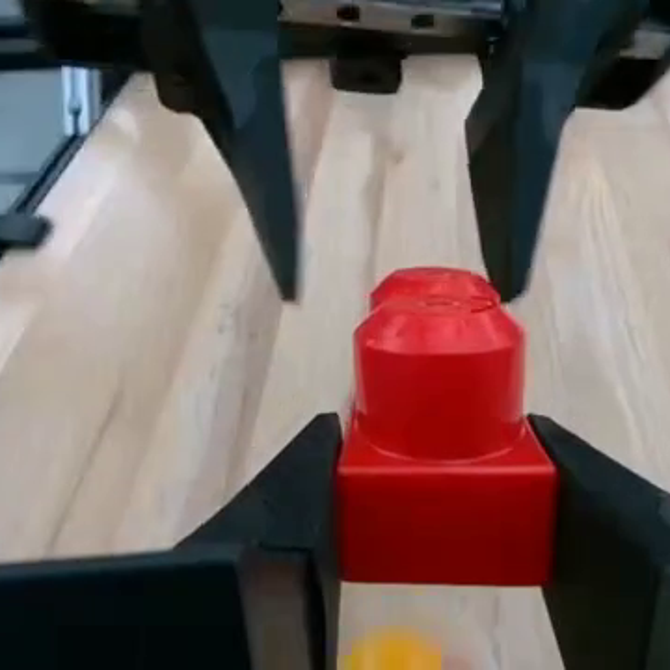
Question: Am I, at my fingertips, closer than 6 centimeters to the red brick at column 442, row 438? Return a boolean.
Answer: True

